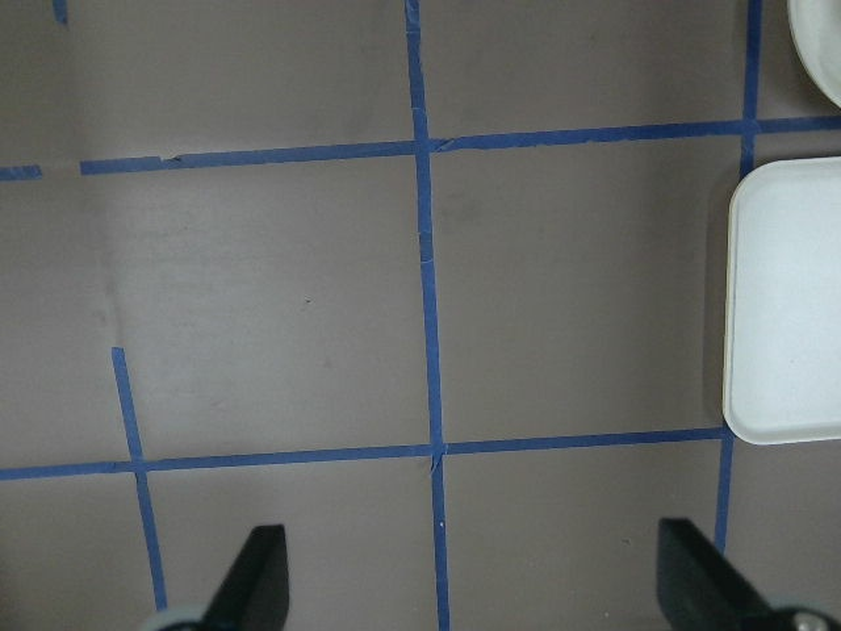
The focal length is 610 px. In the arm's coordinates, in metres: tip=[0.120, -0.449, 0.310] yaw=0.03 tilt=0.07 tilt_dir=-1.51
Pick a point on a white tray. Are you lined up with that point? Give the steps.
White tray: at (789, 301)
Spot straight below the gripper: (438, 317)
Gap right in the image ≈ 0.272 m
Gap up in the image ≈ 0.006 m
Image right, in the arm's axes = (cos(yaw), sin(yaw)) = (cos(0.03), sin(0.03)) = (1.000, 0.030)
Image up, in the arm's axes = (-sin(yaw), cos(yaw)) = (-0.030, 1.000)
Move = gap right · image right + gap up · image up = 0.272 · (1.000, 0.030) + 0.006 · (-0.030, 1.000) = (0.272, 0.014) m
Target = tip + move = (0.120, -0.449) + (0.272, 0.014) = (0.392, -0.435) m
Distance to move = √(0.272² + 0.014²) = 0.272 m
Lined up (within 0.02 m)? 0.272 ≥ 0.02, so no
